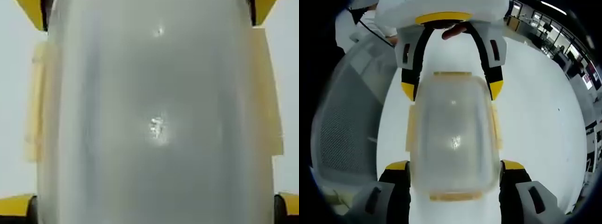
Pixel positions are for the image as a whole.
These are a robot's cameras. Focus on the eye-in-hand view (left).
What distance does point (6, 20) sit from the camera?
0.681 feet

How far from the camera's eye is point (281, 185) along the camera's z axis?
0.155 metres

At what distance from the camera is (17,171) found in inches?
6.94

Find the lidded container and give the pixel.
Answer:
(152, 128)

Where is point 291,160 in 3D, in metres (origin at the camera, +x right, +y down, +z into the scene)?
(0.107, 0.040, 0.158)

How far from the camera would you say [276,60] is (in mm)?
174

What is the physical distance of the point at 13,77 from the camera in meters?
0.193

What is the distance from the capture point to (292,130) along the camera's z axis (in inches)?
6.37

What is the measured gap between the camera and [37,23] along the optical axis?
119mm

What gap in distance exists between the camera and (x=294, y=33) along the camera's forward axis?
0.177m
